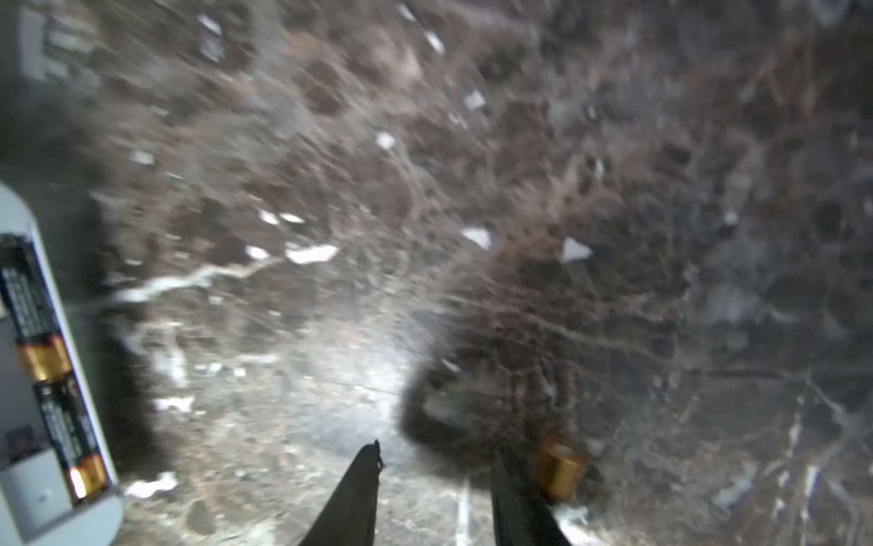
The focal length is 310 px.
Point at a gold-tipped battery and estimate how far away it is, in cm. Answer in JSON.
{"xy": [562, 467], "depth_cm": 9.8}
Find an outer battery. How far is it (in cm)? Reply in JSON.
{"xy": [77, 457], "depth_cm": 10.8}
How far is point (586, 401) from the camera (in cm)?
9.4
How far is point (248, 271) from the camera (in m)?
0.115
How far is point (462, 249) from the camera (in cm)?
9.7
